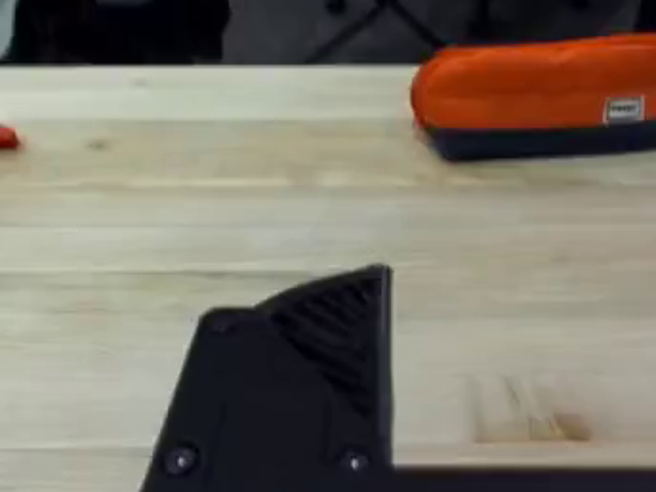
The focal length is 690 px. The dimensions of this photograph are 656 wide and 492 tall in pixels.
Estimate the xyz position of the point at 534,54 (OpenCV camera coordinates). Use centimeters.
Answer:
(16.7, -15.4, 54.1)

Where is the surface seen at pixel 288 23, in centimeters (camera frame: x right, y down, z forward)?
(-13.0, -75.5, 235.3)

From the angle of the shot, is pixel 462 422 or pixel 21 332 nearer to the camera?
pixel 462 422

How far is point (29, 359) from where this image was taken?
491 mm

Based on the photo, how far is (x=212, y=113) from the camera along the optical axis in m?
0.669

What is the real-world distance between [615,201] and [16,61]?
1.359 metres

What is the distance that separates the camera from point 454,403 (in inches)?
17.47

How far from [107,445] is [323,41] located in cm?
198.5

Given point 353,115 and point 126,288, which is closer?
point 126,288

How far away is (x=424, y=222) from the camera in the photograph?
552 millimetres

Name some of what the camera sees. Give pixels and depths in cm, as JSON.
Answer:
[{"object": "orange pouch", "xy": [552, 86], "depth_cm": 55.0}]

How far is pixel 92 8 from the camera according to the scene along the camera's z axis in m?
1.448

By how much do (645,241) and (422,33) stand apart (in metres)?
1.665

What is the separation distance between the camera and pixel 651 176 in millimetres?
570

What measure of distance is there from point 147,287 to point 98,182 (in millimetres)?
135

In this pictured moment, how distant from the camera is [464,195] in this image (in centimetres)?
56.9

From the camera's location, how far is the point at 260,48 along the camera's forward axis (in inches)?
88.85

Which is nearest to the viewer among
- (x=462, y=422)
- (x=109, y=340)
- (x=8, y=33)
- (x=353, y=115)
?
(x=462, y=422)
